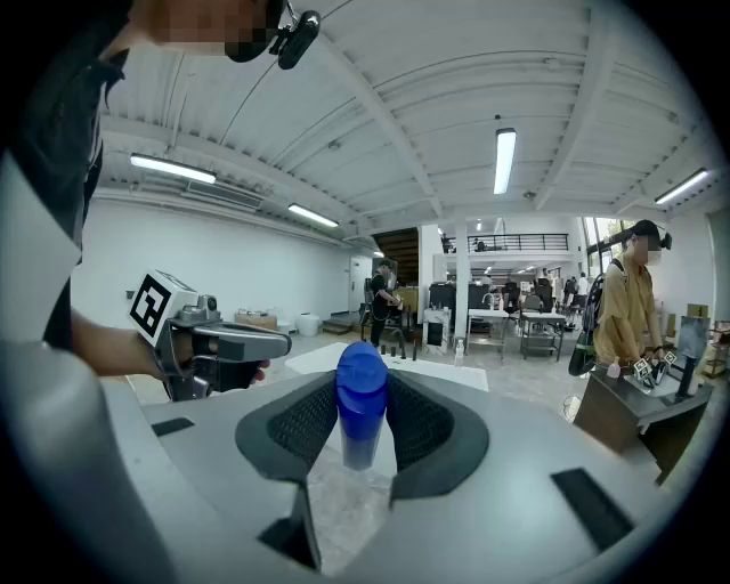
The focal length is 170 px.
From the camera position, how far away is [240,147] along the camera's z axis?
1464mm

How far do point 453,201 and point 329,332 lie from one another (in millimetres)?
4130

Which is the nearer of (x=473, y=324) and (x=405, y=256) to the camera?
(x=473, y=324)

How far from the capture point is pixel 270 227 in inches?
138.31

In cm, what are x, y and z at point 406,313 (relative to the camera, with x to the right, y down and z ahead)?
(88.6, 53.4, 364.2)

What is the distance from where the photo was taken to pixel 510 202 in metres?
2.509

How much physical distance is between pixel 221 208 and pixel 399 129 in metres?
2.972

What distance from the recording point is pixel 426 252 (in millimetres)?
4036

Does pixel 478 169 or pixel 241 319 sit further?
pixel 241 319

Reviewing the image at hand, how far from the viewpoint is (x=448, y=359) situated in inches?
103.89

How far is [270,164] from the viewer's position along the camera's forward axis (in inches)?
74.64

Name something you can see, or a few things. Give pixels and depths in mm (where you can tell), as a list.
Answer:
- bathtub (456,375): 1114 mm
- blue bottle (361,399)

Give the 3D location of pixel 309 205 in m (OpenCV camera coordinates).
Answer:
(-1.150, -1.698, 3.246)

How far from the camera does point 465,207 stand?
298.4 centimetres

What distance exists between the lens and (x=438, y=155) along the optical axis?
178.2 cm

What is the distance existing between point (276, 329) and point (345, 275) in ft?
10.194

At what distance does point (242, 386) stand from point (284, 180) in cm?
278.2

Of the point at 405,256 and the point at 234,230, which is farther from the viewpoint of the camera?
the point at 405,256
